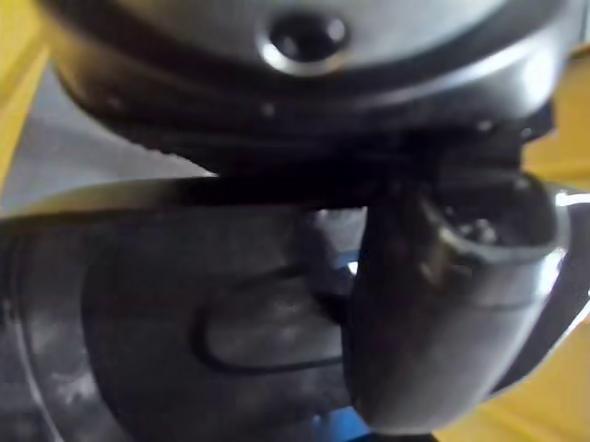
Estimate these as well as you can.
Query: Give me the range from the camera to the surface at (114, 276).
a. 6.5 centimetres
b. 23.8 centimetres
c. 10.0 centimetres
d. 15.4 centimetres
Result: a
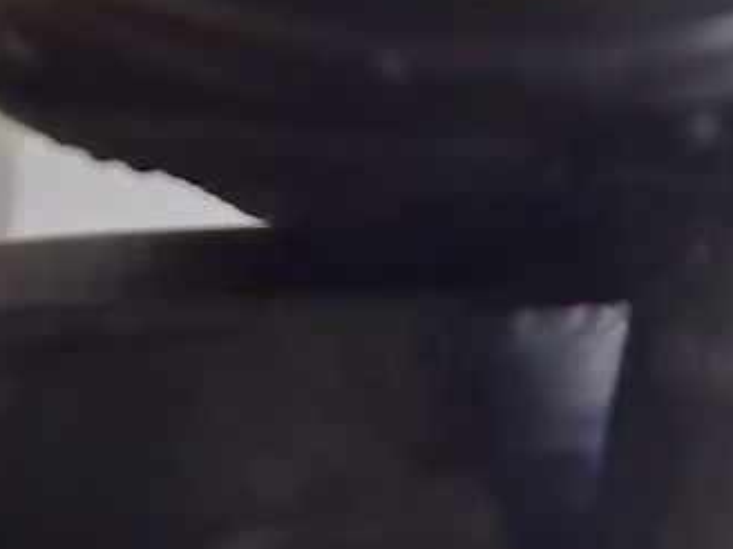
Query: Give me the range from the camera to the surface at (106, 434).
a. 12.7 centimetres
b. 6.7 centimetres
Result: b
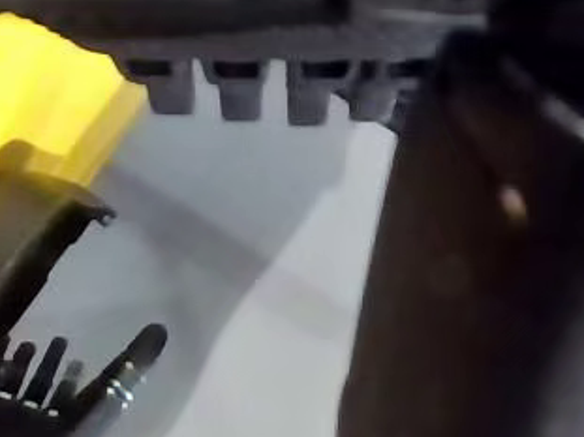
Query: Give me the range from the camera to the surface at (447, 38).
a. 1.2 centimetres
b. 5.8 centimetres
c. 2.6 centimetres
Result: b
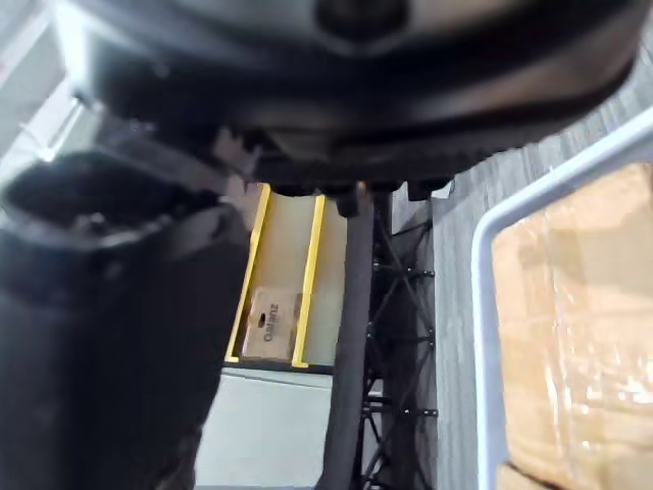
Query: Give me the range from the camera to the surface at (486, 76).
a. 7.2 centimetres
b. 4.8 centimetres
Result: b
